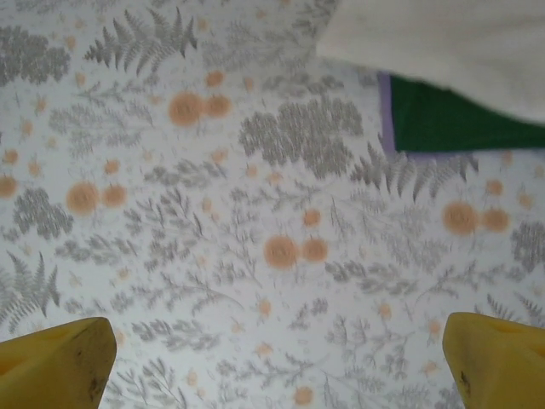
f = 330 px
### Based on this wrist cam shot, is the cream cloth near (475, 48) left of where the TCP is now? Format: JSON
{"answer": false}

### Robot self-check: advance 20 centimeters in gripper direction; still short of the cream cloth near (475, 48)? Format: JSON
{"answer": true}

